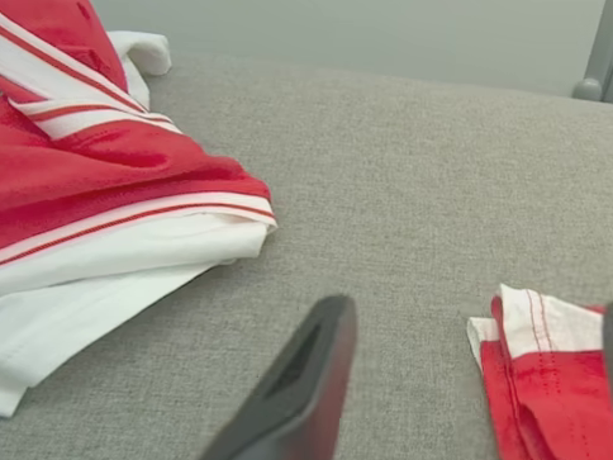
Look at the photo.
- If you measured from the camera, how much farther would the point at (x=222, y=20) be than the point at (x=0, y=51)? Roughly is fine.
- 526 mm
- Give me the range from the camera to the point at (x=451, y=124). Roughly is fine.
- 401 mm
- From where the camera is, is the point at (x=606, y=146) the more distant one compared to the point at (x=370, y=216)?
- yes
